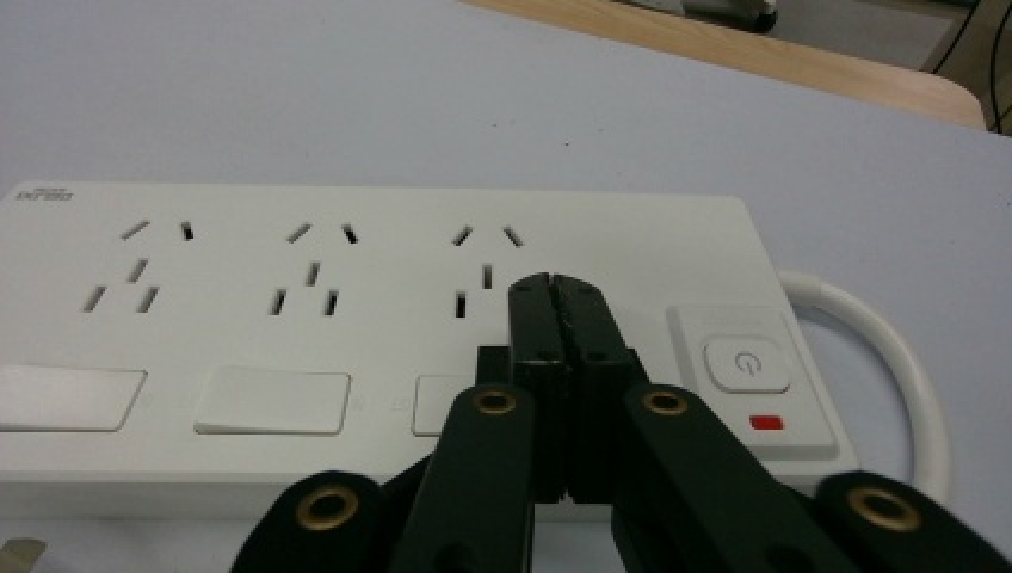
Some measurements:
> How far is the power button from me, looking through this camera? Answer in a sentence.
In camera coordinates, the power button has a depth of 4.5 inches.
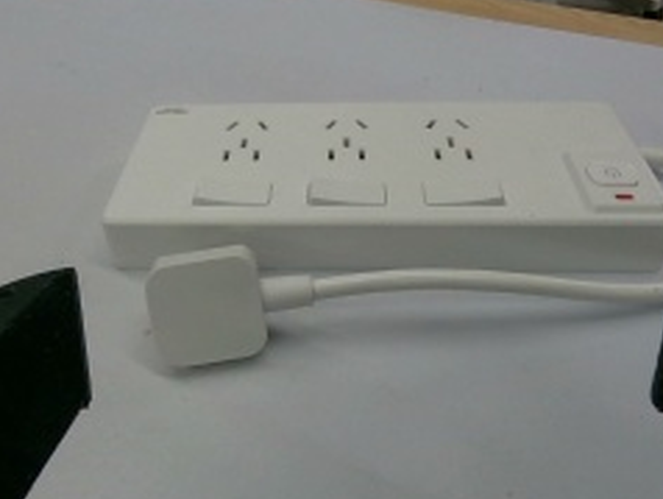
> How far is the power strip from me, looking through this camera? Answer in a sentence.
In camera coordinates, the power strip has a depth of 9.2 inches.
